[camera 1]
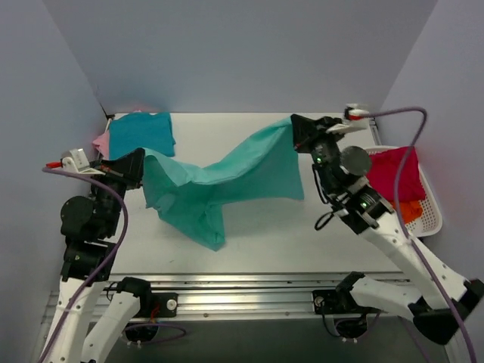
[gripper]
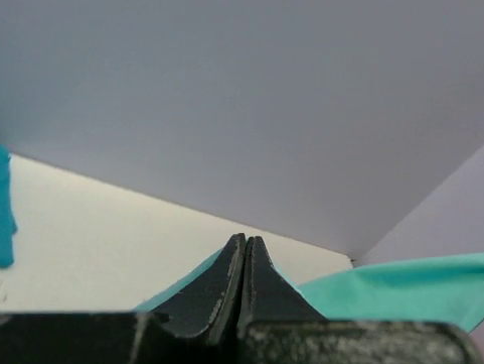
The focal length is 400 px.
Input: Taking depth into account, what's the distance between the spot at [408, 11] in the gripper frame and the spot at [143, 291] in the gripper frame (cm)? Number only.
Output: 62.8
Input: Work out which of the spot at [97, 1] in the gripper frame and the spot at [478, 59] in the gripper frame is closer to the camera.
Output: spot at [97, 1] in the gripper frame
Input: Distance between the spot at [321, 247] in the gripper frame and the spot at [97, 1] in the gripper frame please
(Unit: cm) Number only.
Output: 77.4
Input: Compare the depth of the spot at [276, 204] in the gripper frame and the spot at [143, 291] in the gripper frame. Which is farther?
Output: spot at [276, 204] in the gripper frame
